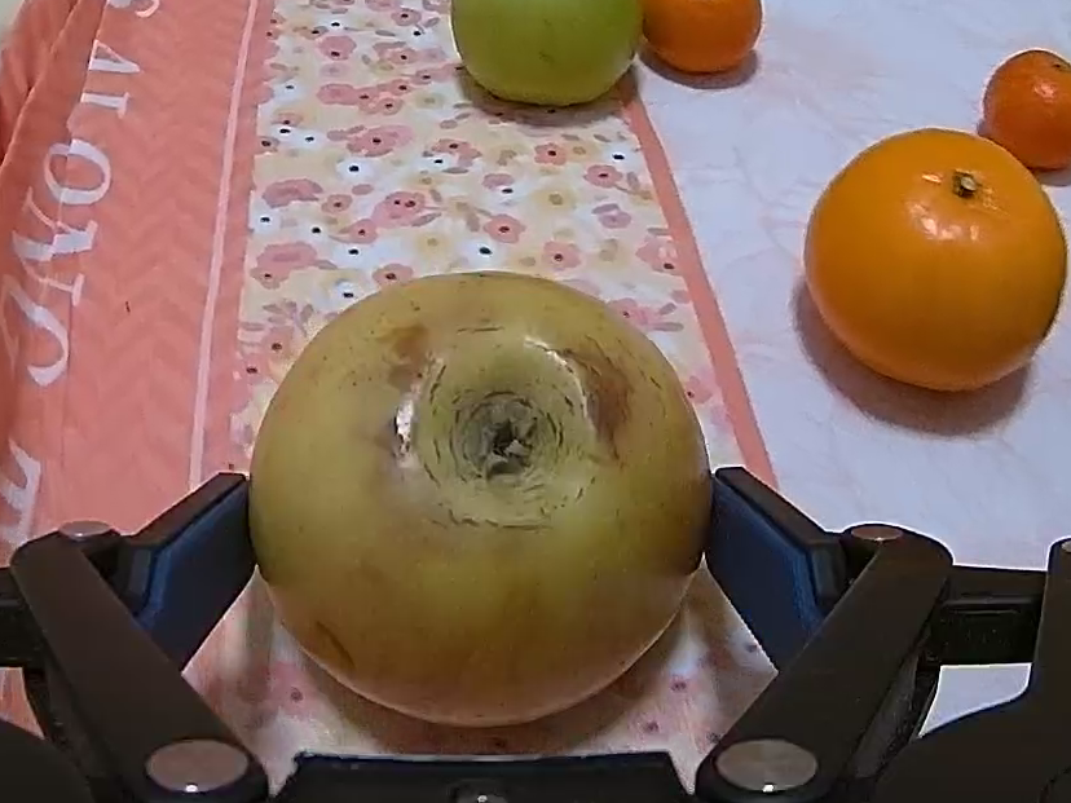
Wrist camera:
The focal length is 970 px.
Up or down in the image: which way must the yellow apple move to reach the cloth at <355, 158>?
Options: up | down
up
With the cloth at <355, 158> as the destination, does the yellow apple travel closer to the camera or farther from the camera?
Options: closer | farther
farther
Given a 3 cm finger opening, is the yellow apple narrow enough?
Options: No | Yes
No
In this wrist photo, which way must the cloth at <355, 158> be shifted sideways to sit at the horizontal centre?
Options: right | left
right
